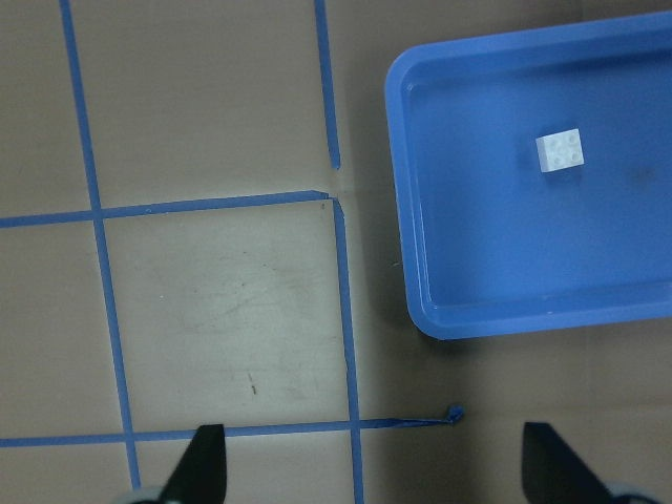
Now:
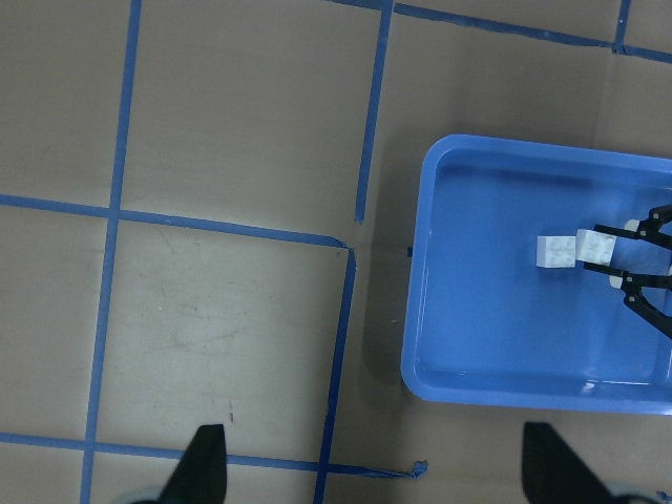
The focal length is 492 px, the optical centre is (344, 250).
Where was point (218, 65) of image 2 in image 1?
[156, 40]
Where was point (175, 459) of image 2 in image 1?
hidden
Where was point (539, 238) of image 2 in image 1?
[537, 141]
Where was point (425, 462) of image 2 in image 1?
[460, 404]
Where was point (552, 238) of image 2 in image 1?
[551, 137]
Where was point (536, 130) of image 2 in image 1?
[509, 21]
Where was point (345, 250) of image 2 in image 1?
[329, 201]
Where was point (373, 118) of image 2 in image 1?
[325, 54]
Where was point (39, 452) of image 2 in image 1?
[88, 450]
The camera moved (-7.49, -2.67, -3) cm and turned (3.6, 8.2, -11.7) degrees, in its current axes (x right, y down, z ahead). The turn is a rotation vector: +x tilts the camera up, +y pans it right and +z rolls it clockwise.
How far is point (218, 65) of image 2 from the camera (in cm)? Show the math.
Match in image 1: (156, 40)
Lens distortion: small
With the camera's turn undone = (156, 40) rotated by (-3.6, -8.2, 11.7) degrees = (124, 22)
Disparity in x = 124 - 218 = -94 px
Pixels from centre = 124 - 344 = -220 px
Depth = (focal length * move right - pixels from centre * move ahead) / disparity = (492 * (-7.49) - (-220) * (-3)) / (-94) = (-3685.08 - 660) / (-94) = -4345.08 / (-94) = 46.2 cm
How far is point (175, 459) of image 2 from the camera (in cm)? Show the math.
Match in image 1: hidden, so can't triangulate
Depth ~ 49.1 cm
